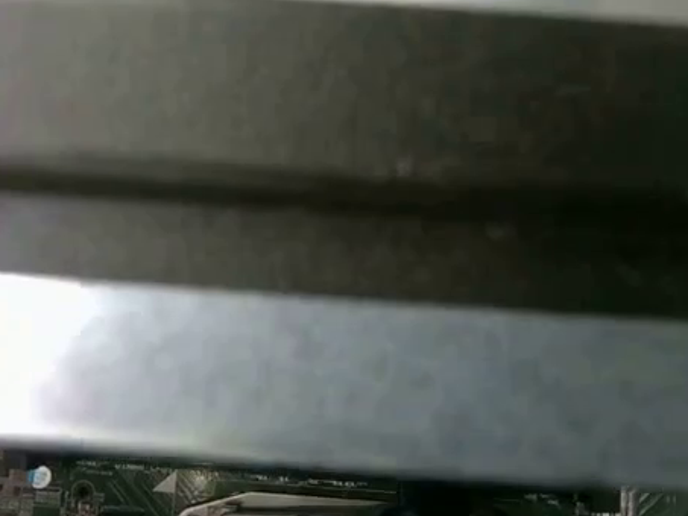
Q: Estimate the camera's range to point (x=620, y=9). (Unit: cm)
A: 19.9 cm
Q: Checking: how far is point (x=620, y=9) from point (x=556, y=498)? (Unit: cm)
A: 16.1 cm
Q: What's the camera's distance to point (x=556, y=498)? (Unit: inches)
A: 6.5 in
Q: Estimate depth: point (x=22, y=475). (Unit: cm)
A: 17.5 cm
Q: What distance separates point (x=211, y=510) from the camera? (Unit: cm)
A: 16.9 cm
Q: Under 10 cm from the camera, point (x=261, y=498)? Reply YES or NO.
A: NO
